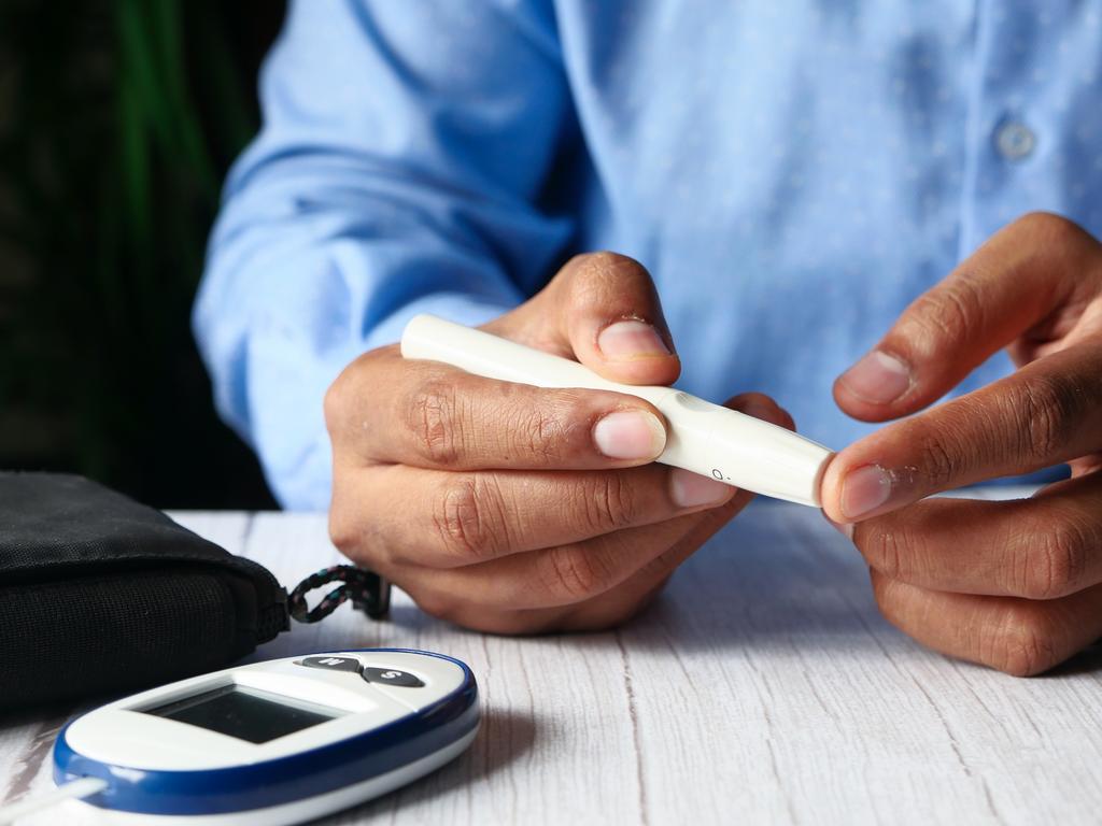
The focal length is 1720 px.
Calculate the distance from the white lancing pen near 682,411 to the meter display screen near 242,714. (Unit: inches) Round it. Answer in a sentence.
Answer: The direct distance between the white lancing pen near 682,411 and the meter display screen near 242,714 works out to 5 inches.
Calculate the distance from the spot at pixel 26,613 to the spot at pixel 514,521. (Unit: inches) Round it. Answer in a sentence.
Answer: The direct distance between the spot at pixel 26,613 and the spot at pixel 514,521 works out to 4 inches.
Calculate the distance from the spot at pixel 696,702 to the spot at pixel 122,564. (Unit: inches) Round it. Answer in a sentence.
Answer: The direct distance between the spot at pixel 696,702 and the spot at pixel 122,564 works out to 5 inches.
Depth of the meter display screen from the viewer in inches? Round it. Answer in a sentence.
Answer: The meter display screen has a depth from the camera of 14 inches.
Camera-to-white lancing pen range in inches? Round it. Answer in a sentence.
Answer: The white lancing pen appears at a camera distance of 15 inches.
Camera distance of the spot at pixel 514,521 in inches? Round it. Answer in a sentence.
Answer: From the lens, the spot at pixel 514,521 is about 16 inches away.
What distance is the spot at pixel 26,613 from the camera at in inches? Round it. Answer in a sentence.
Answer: The distance from the camera to the spot at pixel 26,613 is 14 inches.
